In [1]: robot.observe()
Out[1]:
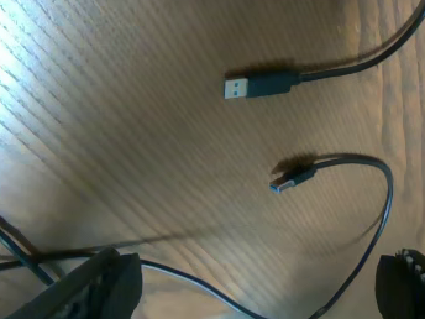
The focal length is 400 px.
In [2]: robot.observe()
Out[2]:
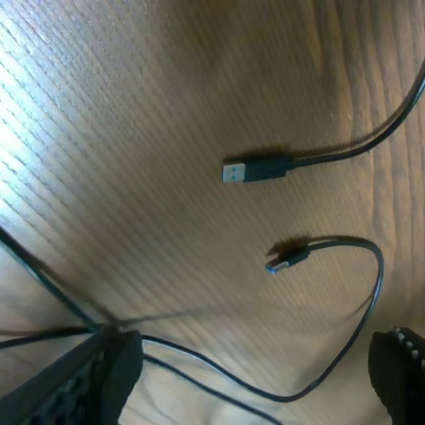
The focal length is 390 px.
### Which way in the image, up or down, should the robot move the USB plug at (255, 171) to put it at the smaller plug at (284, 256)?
down

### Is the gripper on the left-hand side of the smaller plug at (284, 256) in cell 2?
yep

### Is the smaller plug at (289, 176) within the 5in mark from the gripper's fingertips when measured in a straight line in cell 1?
nope

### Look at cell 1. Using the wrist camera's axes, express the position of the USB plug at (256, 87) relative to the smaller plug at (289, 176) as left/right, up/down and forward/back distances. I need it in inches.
left 0.9in, up 2.2in and back 2.3in

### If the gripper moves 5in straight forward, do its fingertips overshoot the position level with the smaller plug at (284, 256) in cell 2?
nope

